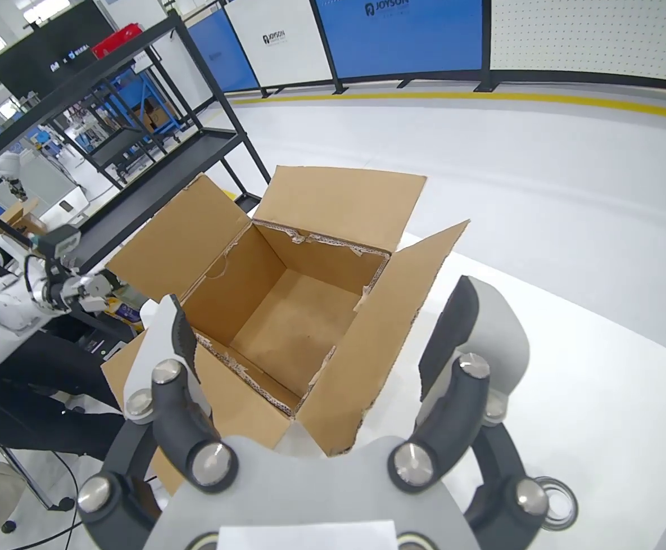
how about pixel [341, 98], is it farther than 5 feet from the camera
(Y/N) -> Y.
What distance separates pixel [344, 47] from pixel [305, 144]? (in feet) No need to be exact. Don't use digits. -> Three feet.
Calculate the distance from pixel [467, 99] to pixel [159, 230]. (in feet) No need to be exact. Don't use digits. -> Eight feet.
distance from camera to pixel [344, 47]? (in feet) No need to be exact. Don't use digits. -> Eight feet.
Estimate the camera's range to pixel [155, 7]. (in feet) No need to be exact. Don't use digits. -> Ten feet.
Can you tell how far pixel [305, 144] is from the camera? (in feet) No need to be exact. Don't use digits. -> Eight feet.
